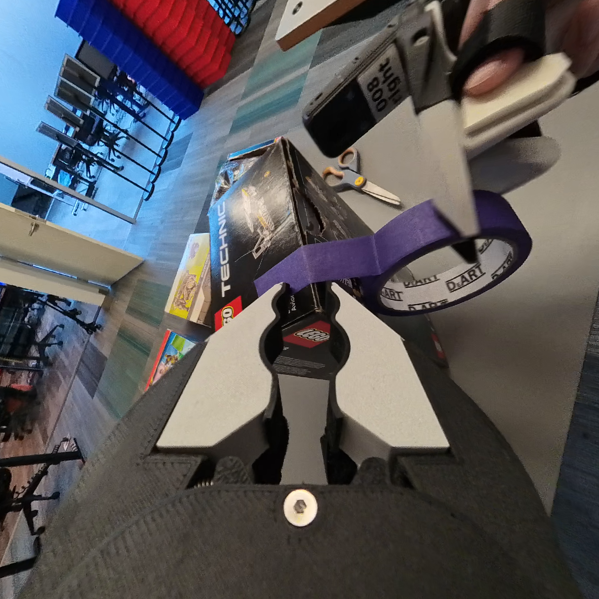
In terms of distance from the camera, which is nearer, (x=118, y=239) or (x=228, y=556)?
(x=228, y=556)

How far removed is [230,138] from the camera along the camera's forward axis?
2733 mm

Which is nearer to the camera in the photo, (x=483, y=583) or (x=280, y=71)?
(x=483, y=583)

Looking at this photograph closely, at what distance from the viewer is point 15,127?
3046 millimetres

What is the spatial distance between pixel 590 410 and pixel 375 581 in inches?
42.77

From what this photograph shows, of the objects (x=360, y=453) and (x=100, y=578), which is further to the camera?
(x=360, y=453)

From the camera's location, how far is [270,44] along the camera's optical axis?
2769 mm

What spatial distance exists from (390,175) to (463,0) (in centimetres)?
28.8

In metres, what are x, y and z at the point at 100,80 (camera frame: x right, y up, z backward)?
(-2.220, 2.445, -3.358)

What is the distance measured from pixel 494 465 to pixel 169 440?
72 millimetres

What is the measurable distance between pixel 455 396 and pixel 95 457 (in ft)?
0.290

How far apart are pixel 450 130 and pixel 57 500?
14.131 feet

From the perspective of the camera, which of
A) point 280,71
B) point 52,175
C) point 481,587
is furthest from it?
point 52,175

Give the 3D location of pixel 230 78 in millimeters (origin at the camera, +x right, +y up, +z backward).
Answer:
(-736, 2384, -3189)

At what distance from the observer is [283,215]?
7.00 inches

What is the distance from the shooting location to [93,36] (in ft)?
9.708

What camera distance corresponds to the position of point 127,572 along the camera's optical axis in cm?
4.2

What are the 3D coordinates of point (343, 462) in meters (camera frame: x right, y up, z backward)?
(0.060, -0.220, -0.366)

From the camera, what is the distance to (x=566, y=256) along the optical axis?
11.38 inches

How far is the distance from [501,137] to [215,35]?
166.99 inches

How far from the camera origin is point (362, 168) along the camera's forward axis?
0.513 meters

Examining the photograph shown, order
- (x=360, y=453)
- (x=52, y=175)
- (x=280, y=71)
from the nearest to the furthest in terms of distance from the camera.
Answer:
1. (x=360, y=453)
2. (x=280, y=71)
3. (x=52, y=175)

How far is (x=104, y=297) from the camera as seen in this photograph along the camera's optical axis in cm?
341.5
